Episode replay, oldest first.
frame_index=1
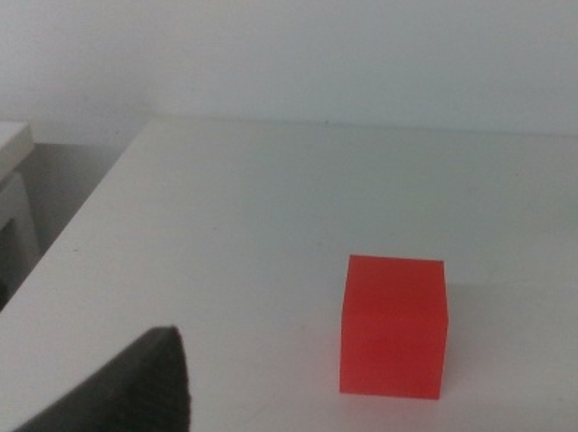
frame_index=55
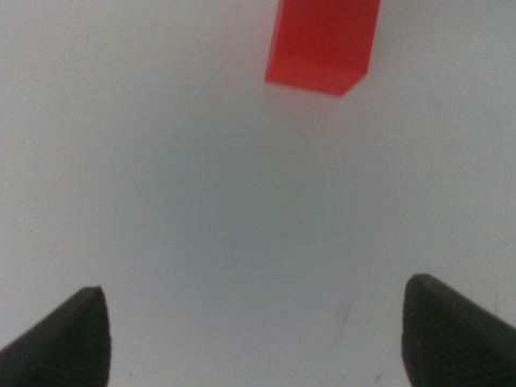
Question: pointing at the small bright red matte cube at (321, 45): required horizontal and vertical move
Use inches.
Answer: right 1.4 inches / up 2.1 inches

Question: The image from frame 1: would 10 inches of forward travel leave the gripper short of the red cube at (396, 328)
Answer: no

